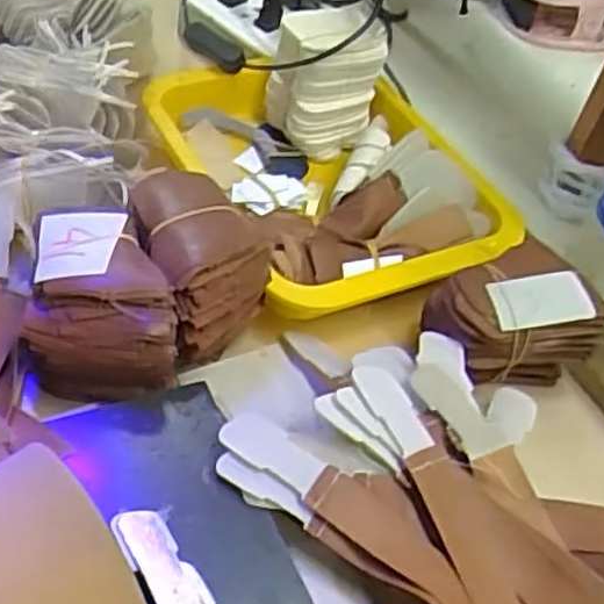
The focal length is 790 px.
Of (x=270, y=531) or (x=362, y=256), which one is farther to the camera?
(x=362, y=256)

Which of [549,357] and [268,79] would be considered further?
[268,79]

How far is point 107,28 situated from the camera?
1.887 feet

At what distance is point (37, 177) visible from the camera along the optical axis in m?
0.501

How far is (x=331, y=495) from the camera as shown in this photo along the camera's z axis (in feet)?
1.309

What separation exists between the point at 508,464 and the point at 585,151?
247 millimetres

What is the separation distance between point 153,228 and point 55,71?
0.651 feet

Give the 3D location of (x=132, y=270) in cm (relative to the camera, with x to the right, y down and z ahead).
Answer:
(-9.1, -1.7, 41.4)

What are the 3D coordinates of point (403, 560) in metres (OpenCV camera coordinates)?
(0.046, 0.124, 0.385)

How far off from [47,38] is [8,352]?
286 mm

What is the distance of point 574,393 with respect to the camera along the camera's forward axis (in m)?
0.534

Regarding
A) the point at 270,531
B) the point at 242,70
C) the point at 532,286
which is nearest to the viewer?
the point at 270,531

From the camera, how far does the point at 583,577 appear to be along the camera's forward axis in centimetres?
39.5

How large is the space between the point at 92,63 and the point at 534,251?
0.329 metres

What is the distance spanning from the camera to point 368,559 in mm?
387

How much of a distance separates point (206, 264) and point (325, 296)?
9.5cm

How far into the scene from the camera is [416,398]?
44.3cm

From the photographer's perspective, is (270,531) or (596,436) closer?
(270,531)

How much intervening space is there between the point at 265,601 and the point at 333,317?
0.216 metres

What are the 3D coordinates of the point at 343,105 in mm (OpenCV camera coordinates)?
(27, -150, 627)

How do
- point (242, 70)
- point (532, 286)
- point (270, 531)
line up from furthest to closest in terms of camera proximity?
point (242, 70), point (532, 286), point (270, 531)

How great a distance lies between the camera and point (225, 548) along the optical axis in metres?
0.384

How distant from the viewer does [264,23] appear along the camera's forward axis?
2.252 feet
